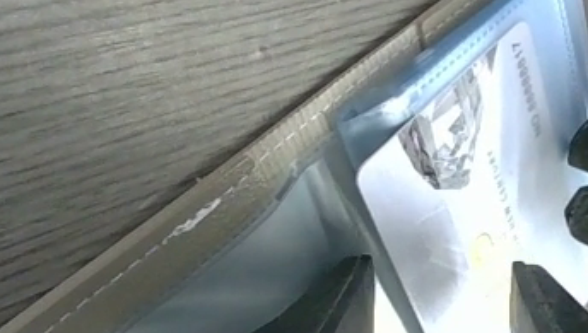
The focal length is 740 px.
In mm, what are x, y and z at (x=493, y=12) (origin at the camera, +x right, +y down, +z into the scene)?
(42, -32, 151)

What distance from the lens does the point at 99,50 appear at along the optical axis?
11.3 cm

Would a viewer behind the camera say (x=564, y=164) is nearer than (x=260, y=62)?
No

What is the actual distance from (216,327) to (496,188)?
0.227ft

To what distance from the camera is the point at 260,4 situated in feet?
0.412

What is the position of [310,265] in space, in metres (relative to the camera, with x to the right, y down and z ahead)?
(0.004, 0.019, 0.147)

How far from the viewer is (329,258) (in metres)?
0.149

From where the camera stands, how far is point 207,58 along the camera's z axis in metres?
0.123

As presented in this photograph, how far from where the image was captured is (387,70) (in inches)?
5.75

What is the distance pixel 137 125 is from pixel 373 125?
43mm

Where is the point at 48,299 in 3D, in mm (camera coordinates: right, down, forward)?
(-35, 20, 117)

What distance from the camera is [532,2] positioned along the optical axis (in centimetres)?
15.6

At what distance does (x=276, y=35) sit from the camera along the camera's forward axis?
0.129 m

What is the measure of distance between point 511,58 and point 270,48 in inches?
2.29

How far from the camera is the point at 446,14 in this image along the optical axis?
0.490 ft

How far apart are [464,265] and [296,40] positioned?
65mm

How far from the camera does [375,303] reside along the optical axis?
0.148m

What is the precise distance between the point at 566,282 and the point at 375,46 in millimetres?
92
